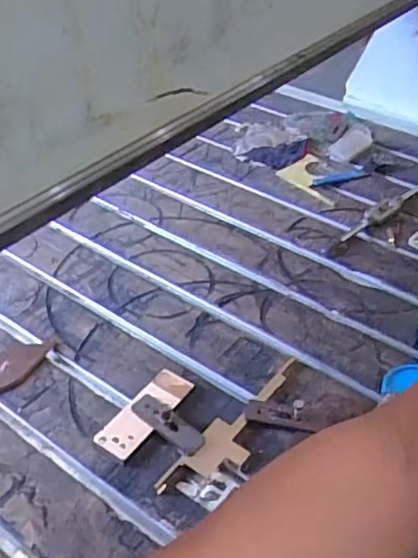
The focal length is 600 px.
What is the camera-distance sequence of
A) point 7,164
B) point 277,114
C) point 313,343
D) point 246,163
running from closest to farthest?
point 7,164, point 313,343, point 246,163, point 277,114

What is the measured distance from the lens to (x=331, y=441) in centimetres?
35.2

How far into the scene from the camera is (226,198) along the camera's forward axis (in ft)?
3.492

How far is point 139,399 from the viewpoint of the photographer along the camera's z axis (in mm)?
715

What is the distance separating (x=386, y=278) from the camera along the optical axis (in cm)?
91.8

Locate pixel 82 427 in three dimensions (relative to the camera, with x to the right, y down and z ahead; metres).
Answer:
(-0.149, 0.175, 0.706)

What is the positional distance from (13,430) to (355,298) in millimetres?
500

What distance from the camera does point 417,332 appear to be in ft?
2.677

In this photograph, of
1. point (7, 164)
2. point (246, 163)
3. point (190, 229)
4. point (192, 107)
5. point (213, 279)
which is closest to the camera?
point (7, 164)

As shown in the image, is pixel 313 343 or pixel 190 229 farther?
pixel 190 229

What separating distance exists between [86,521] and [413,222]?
706 millimetres

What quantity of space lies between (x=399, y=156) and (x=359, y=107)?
0.703 feet

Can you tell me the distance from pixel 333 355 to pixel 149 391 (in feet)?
0.812

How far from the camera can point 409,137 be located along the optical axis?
49.53 inches

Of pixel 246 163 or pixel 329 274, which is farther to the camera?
pixel 246 163

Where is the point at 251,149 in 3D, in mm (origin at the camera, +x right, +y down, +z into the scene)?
(84, -253, 1184)

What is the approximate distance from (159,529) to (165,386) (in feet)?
0.589

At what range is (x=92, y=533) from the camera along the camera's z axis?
0.604m

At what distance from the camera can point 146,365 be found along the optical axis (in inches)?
30.53

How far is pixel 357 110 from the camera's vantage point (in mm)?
1328

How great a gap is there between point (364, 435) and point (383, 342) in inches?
19.22

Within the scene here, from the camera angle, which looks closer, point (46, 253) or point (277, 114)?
point (46, 253)

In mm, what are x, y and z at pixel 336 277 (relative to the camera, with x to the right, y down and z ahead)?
(196, -2, 915)
